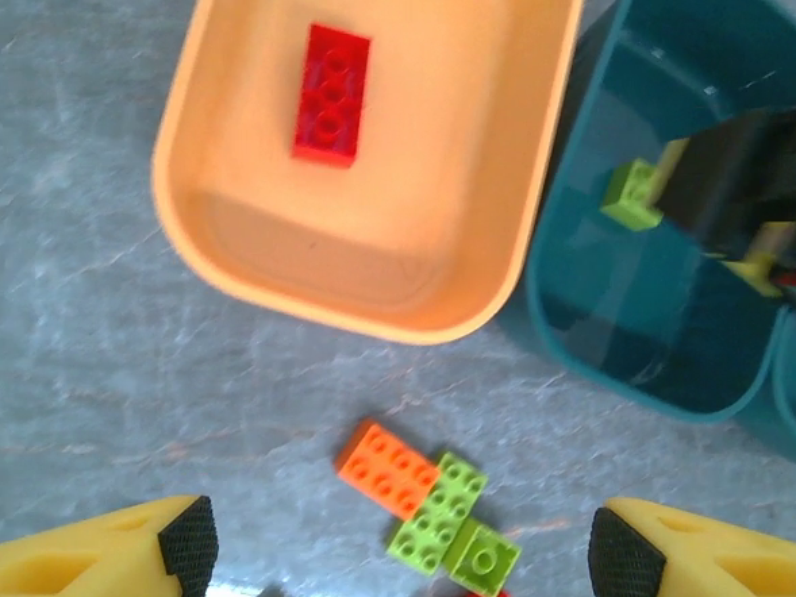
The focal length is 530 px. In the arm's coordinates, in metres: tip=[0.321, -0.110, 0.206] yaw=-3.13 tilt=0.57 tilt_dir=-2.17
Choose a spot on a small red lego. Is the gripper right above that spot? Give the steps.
Small red lego: at (335, 66)
Where the gripper would land: (277, 397)
Offset right in the image ~ 0.028 m
Offset up in the image ~ 0.167 m
Image right, in the arm's axes = (cos(yaw), sin(yaw)) = (cos(-3.13), sin(-3.13)) = (-1.000, -0.012)
Image up, in the arm's axes = (-sin(yaw), cos(yaw)) = (0.012, -1.000)
Move = offset right * image right + offset up * image up = 0.028 * (-1.000, -0.012) + 0.167 * (0.012, -1.000) = (-0.026, -0.167) m
Goal = tip + move = (0.321, -0.110) + (-0.026, -0.167) = (0.295, -0.277) m
Distance to move = sqrt((-0.026)**2 + (-0.167)**2) = 0.169 m
Lined up (within 0.02 m)? 0.169 >= 0.02, so no
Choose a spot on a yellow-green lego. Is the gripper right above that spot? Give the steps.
Yellow-green lego: at (626, 203)
Where the gripper would land: (277, 397)
Offset right in the image ~ 0.206 m
Offset up in the image ~ 0.110 m
Image right, in the arm's axes = (cos(yaw), sin(yaw)) = (cos(-3.13), sin(-3.13)) = (-1.000, -0.012)
Image up, in the arm's axes = (-sin(yaw), cos(yaw)) = (0.012, -1.000)
Move = offset right * image right + offset up * image up = 0.206 * (-1.000, -0.012) + 0.110 * (0.012, -1.000) = (-0.205, -0.112) m
Goal = tip + move = (0.321, -0.110) + (-0.205, -0.112) = (0.116, -0.222) m
Distance to move = sqrt((-0.205)**2 + (-0.112)**2) = 0.234 m
Lined up (within 0.02 m)? 0.234 >= 0.02, so no
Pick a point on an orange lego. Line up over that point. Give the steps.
Orange lego: at (395, 476)
Where the gripper would land: (277, 397)
Offset right in the image ~ 0.059 m
Offset up in the image ~ -0.043 m
Image right, in the arm's axes = (cos(yaw), sin(yaw)) = (cos(-3.13), sin(-3.13)) = (-1.000, -0.012)
Image up, in the arm's axes = (-sin(yaw), cos(yaw)) = (0.012, -1.000)
Move = offset right * image right + offset up * image up = 0.059 * (-1.000, -0.012) + (-0.043) * (0.012, -1.000) = (-0.060, 0.042) m
Goal = tip + move = (0.321, -0.110) + (-0.060, 0.042) = (0.261, -0.068) m
Distance to move = sqrt((-0.060)**2 + 0.042**2) = 0.073 m
Lined up before the move (within 0.02 m)? 0.073 >= 0.02, so no
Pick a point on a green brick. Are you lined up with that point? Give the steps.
Green brick: at (479, 561)
Where the gripper would land: (277, 397)
Offset right in the image ~ 0.109 m
Offset up in the image ~ -0.097 m
Image right, in the arm's axes = (cos(yaw), sin(yaw)) = (cos(-3.13), sin(-3.13)) = (-1.000, -0.012)
Image up, in the arm's axes = (-sin(yaw), cos(yaw)) = (0.012, -1.000)
Move = offset right * image right + offset up * image up = 0.109 * (-1.000, -0.012) + (-0.097) * (0.012, -1.000) = (-0.110, 0.096) m
Goal = tip + move = (0.321, -0.110) + (-0.110, 0.096) = (0.211, -0.014) m
Distance to move = sqrt((-0.110)**2 + 0.096**2) = 0.146 m
Lined up (within 0.02 m)? 0.146 >= 0.02, so no
